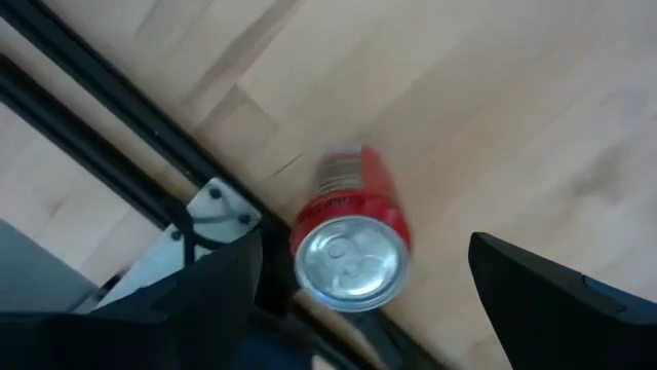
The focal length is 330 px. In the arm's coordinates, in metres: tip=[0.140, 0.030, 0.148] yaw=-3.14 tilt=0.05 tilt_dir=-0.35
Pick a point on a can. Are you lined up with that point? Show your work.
Can: at (350, 239)
Going straight down, the gripper lands at: (357, 182)
Gap right in the image ≈ -0.003 m
Gap up in the image ≈ -0.020 m
Image right, in the arm's axes = (cos(yaw), sin(yaw)) = (cos(-3.14), sin(-3.14)) = (-1.000, -0.002)
Image up, in the arm's axes = (-sin(yaw), cos(yaw)) = (0.002, -1.000)
Move = gap right * image right + gap up * image up = -0.003 * (-1.000, -0.002) + (-0.020) * (0.002, -1.000) = (0.003, 0.020) m
New position = tip + move = (0.140, 0.030) + (0.003, 0.020) = (0.143, 0.050) m
Length of the move = sqrt(0.003^2 + 0.020^2) = 0.02022 m
Lined up (within 0.02 m)? 0.02022 >= 0.02, so no
